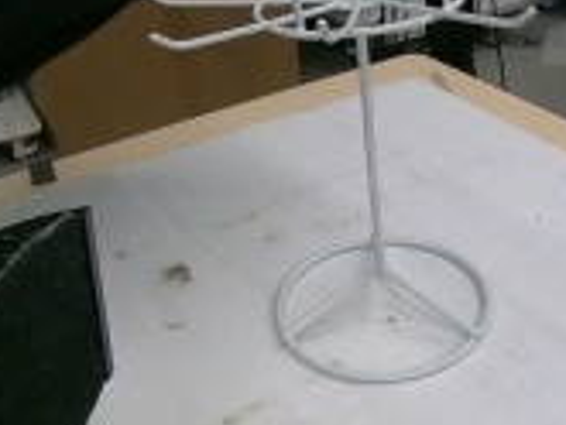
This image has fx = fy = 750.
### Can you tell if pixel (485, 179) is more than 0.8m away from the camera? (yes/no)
No.

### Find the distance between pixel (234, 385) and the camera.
0.428m.

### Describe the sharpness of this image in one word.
blurry

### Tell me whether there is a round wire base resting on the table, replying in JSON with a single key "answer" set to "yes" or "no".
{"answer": "yes"}

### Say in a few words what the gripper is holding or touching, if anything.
nothing visible

